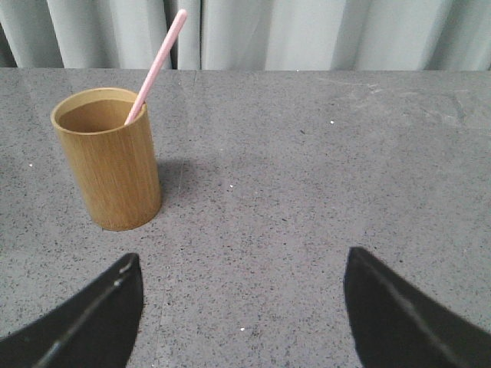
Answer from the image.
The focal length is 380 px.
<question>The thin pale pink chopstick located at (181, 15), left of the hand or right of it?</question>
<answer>Left</answer>
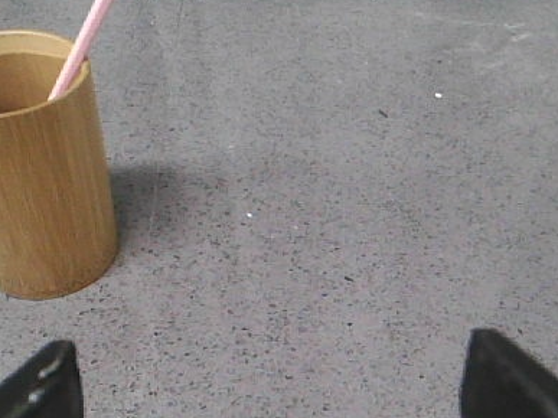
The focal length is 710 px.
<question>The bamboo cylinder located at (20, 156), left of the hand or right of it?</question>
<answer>Left</answer>
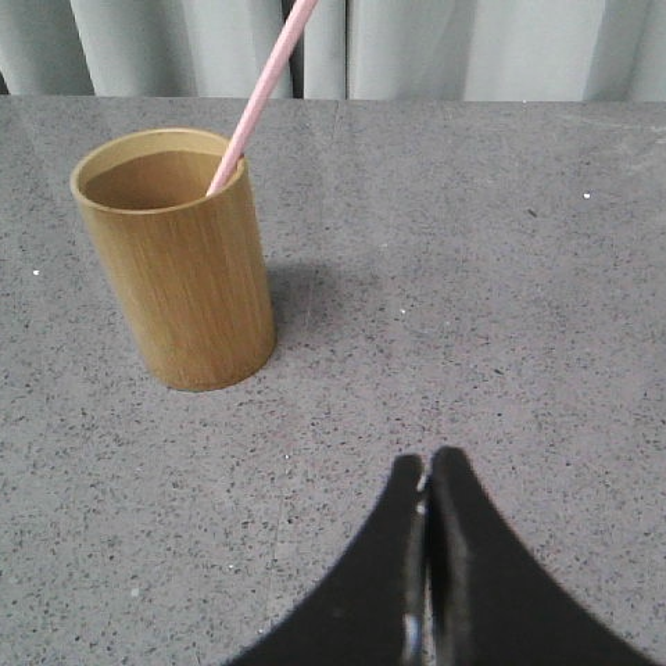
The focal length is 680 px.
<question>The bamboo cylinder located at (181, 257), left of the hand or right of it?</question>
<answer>Left</answer>
